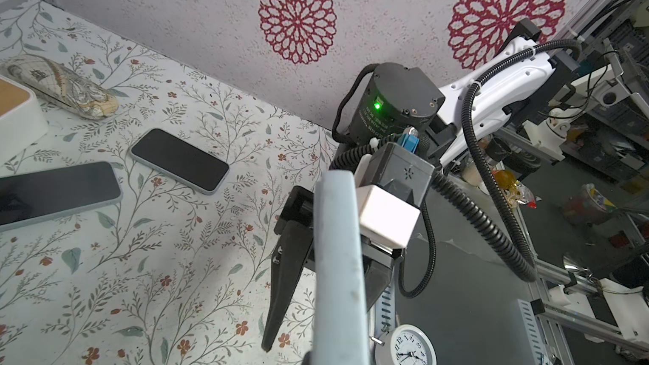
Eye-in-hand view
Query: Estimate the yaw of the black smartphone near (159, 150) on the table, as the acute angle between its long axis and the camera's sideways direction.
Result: 18°
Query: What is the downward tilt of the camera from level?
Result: 45°
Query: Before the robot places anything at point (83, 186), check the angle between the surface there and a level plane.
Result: 2°
